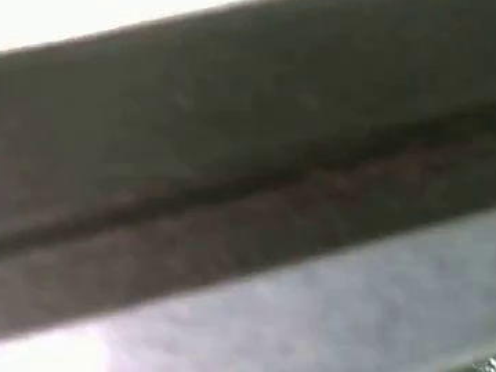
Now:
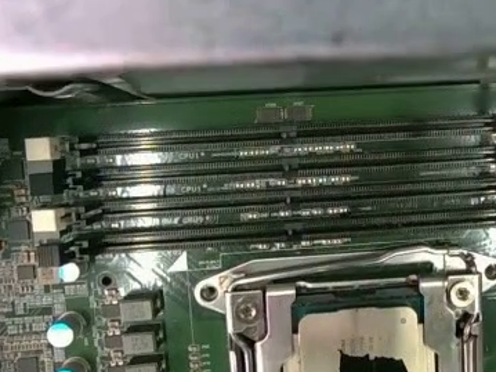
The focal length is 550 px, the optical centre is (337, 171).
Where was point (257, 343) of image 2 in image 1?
out of view
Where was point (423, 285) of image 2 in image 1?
out of view
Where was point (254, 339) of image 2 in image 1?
out of view
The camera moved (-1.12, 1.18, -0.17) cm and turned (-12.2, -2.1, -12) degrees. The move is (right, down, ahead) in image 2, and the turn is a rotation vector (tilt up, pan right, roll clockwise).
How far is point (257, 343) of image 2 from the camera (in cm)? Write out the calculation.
Match in image 1: out of view, so can't triangulate
Depth ≈ 17.6 cm
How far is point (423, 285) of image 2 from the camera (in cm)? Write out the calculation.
Match in image 1: out of view, so can't triangulate
Depth ≈ 17.9 cm
